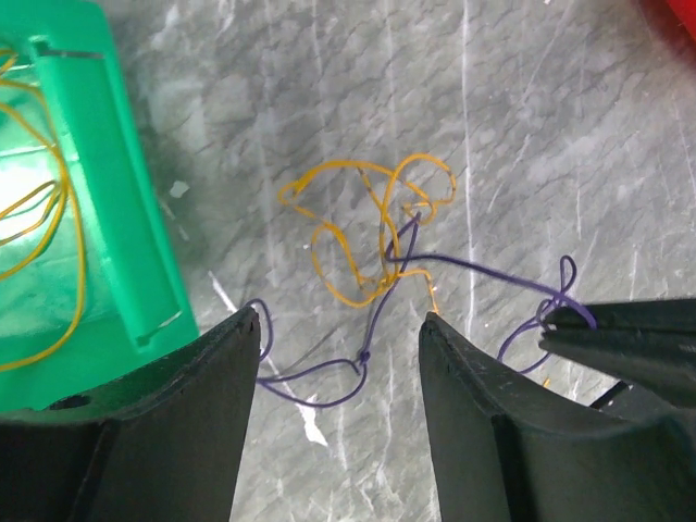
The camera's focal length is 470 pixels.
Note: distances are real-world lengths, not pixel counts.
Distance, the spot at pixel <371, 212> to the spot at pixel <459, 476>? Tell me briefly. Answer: Estimated: 154 mm.
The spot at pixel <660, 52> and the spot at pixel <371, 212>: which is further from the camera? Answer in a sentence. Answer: The spot at pixel <660, 52> is further.
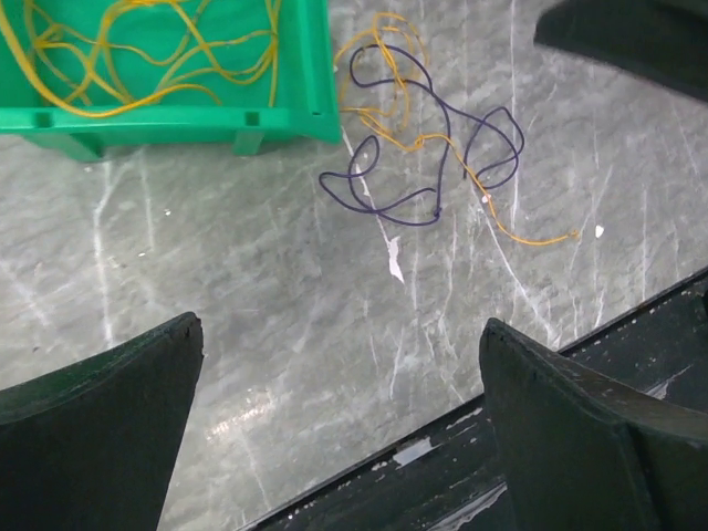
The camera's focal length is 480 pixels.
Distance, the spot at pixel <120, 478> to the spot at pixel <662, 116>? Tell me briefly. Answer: Estimated: 463 mm.
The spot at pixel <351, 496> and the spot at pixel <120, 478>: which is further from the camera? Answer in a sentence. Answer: The spot at pixel <351, 496> is further.
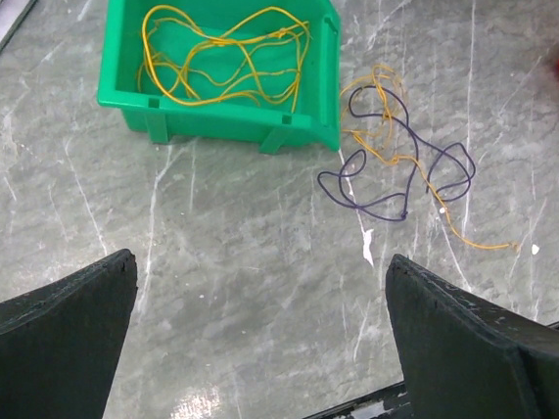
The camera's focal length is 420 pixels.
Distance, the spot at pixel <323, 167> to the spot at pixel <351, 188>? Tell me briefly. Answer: Estimated: 32 mm.
